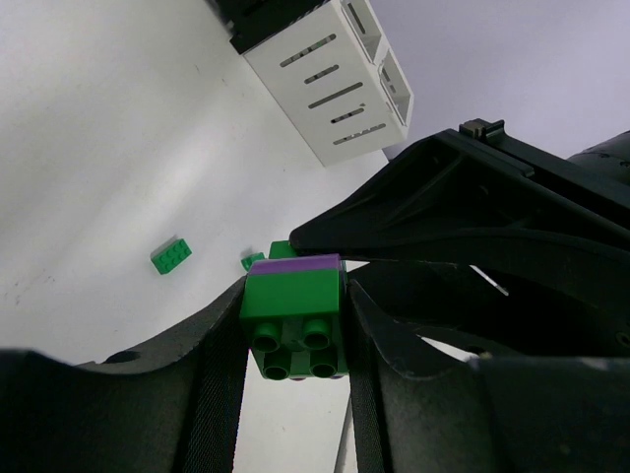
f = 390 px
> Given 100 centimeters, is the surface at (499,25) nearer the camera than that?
yes
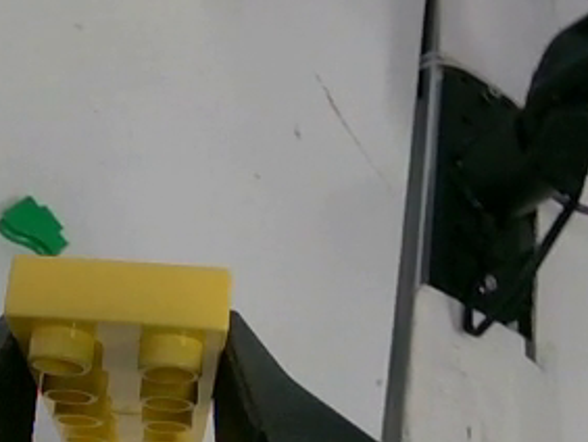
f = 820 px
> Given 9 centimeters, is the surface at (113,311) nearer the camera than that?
no
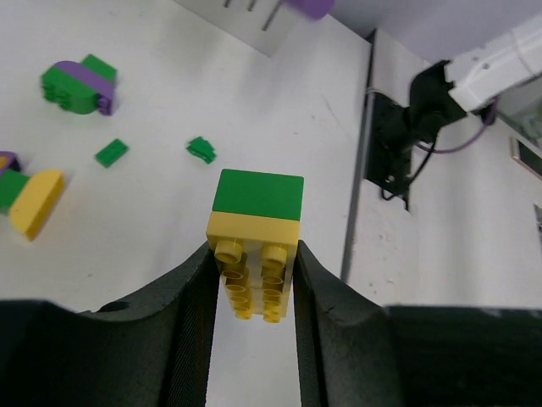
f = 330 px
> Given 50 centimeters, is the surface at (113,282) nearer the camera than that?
yes
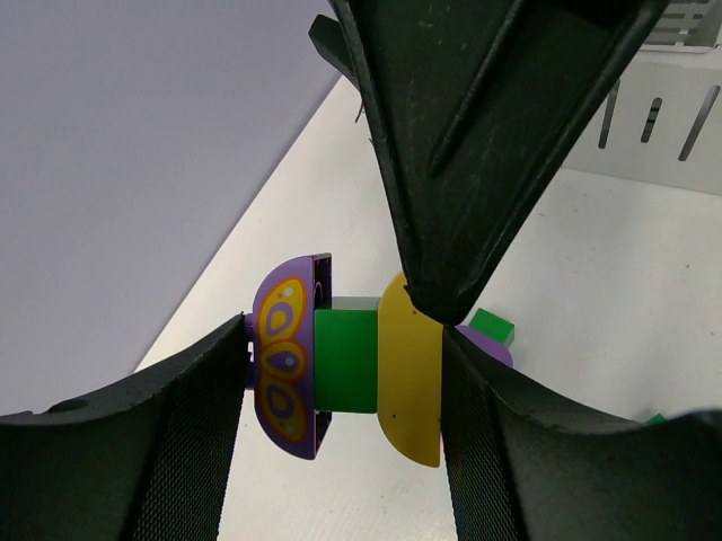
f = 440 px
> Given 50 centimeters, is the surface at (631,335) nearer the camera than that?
yes
